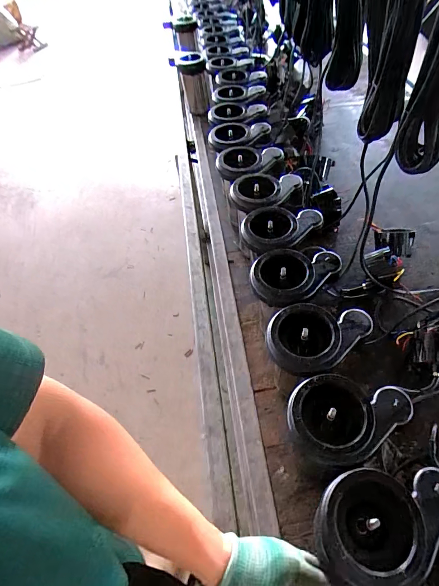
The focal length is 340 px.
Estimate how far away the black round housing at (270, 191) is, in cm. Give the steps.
Endpoints: (229, 198), (302, 180)
Real size ≈ 17.0 cm
Size in the image = √((302 - 229)² + (198 - 180)²) = 75 px
Distance from the camera = focal length × real size / size in the image = 340 × 17.0 / 75 = 77.1 cm
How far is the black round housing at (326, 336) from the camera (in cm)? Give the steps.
Endpoints: (265, 331), (372, 331)
Real size ≈ 17.7 cm
Size in the image = 372 - 265 = 107 px
Distance from the camera = focal length × real size / size in the image = 340 × 17.7 / 107 = 56.2 cm
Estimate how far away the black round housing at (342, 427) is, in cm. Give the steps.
Endpoints: (286, 416), (413, 416)
Real size ≈ 17.8 cm
Size in the image = 413 - 286 = 127 px
Distance from the camera = focal length × real size / size in the image = 340 × 17.8 / 127 = 47.7 cm
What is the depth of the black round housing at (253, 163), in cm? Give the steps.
Endpoints: (216, 168), (283, 151)
Real size ≈ 17.2 cm
Size in the image = √((283 - 216)² + (168 - 151)²) = 69 px
Distance from the camera = focal length × real size / size in the image = 340 × 17.2 / 69 = 84.8 cm
